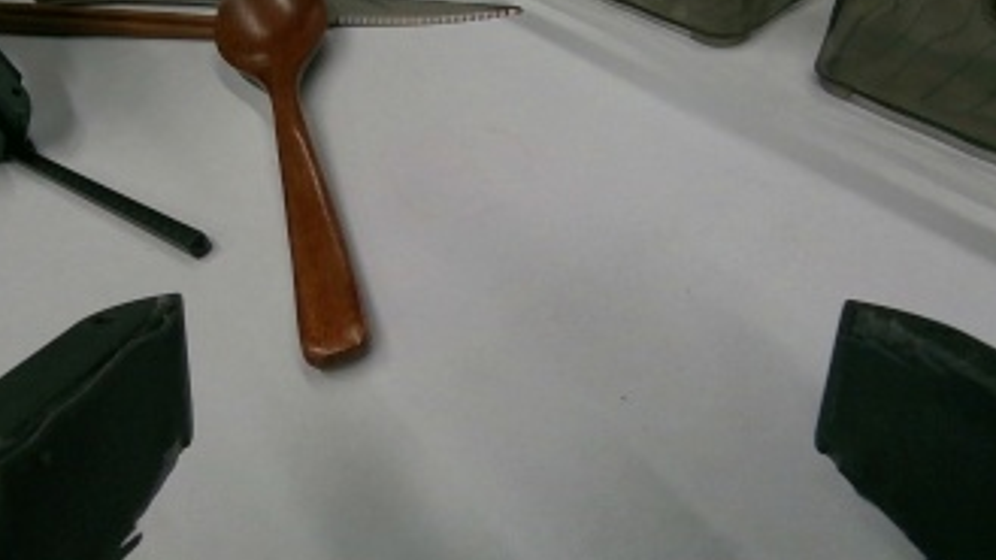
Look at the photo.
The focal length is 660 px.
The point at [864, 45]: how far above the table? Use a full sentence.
The point at [864, 45] is 0.016 meters above the table.
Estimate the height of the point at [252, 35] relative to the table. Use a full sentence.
Relative to the table, the height of the point at [252, 35] is 0.018 meters.
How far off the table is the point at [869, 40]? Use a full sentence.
Relative to the table, the height of the point at [869, 40] is 0.017 meters.
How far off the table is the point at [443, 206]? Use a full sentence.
The point at [443, 206] is 0.000 meters above the table.
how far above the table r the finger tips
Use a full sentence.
To bring its tips level with the table, the hand must descend 0.035 meters.
